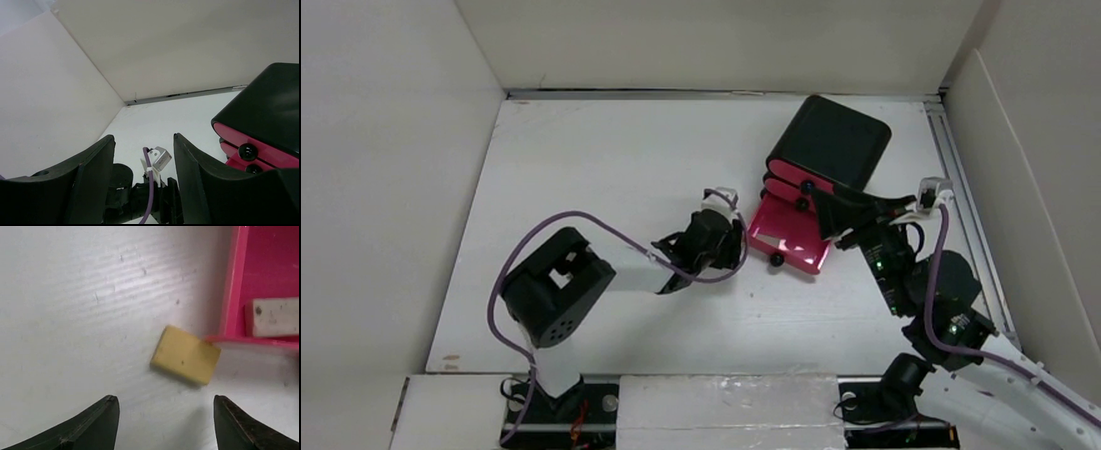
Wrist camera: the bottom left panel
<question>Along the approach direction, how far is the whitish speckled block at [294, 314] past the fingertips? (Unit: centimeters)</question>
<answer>3.8 cm</answer>
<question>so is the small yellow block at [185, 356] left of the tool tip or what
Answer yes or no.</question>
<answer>No</answer>
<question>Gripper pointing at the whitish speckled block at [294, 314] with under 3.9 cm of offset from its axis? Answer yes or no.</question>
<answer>No</answer>
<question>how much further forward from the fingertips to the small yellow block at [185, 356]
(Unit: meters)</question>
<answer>0.017 m</answer>
